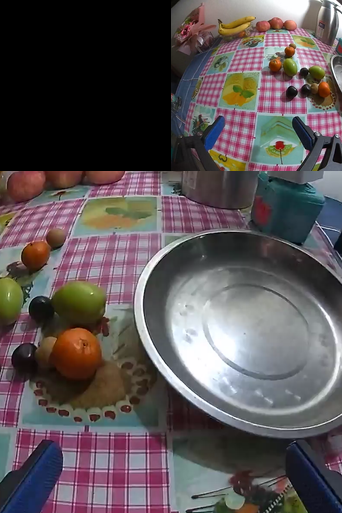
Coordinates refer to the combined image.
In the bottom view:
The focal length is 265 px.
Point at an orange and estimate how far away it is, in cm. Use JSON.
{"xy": [77, 353], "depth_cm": 18.6}
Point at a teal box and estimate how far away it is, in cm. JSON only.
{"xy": [285, 204], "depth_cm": 26.0}
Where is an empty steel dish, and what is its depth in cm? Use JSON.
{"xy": [253, 329], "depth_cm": 24.3}
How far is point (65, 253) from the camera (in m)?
0.286
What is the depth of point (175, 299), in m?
0.248
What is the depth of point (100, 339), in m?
0.230
